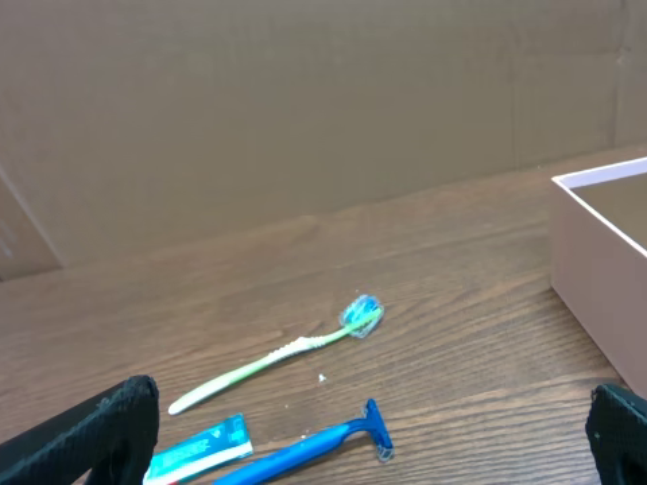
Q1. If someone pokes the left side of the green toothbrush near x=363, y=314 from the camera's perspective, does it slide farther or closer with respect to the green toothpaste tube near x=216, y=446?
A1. Farther

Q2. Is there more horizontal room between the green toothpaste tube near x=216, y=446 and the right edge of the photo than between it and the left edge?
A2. Yes

